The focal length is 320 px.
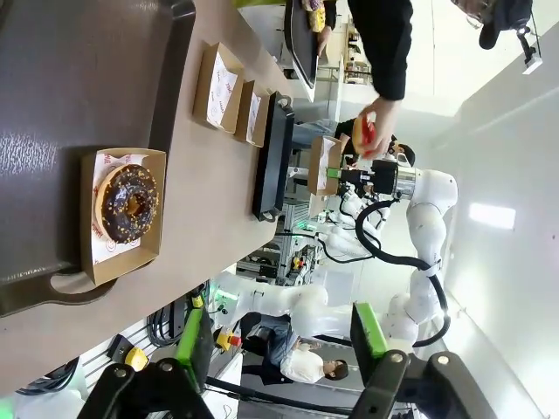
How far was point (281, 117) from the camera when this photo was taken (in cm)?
103.2

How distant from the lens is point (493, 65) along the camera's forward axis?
9.165ft

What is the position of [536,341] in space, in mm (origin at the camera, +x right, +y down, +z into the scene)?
(1914, 954, 1638)

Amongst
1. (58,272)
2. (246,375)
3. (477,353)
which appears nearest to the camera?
(58,272)

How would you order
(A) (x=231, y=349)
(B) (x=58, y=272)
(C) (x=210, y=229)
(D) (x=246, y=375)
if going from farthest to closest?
(D) (x=246, y=375) > (A) (x=231, y=349) > (C) (x=210, y=229) > (B) (x=58, y=272)

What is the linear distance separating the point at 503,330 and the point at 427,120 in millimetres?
3112

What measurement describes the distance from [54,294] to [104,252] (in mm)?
91

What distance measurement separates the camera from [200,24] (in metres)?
0.459

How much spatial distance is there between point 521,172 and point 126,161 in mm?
3038

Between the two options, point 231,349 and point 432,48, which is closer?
point 231,349

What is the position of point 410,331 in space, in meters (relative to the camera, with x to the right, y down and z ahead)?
(0.381, 0.344, 0.826)

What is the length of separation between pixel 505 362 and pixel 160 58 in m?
3.006

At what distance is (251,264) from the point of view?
2.691m

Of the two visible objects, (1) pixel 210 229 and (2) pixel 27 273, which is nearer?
(2) pixel 27 273

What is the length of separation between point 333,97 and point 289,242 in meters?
2.116

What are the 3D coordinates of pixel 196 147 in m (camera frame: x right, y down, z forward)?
(-0.147, -0.117, 0.536)

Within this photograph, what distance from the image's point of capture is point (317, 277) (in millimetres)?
3097

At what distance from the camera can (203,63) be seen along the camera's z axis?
0.492 metres

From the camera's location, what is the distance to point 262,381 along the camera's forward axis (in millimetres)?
3222

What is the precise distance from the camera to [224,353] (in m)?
1.249

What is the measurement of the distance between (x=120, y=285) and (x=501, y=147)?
3422 mm

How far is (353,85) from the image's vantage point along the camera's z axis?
4.327 meters
